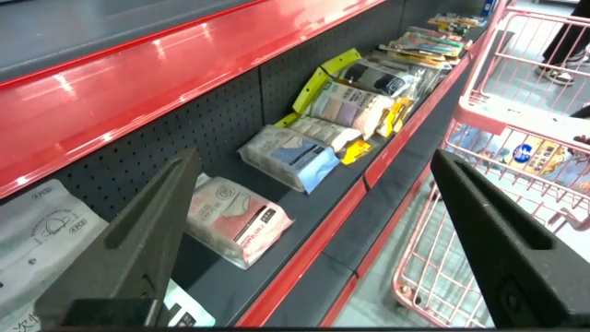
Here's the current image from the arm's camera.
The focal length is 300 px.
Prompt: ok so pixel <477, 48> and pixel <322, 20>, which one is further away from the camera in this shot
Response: I'd go with pixel <477, 48>.

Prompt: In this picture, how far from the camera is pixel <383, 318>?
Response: Its depth is about 94.9 cm.

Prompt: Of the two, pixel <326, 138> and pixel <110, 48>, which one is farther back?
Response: My answer is pixel <326, 138>.

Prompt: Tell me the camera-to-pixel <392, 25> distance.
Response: 118.6 cm from the camera.

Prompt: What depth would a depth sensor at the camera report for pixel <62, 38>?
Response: The depth is 15.5 cm.

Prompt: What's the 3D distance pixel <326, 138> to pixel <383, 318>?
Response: Looks like 61.9 cm.

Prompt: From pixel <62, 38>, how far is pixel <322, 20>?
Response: They're about 19.7 cm apart.

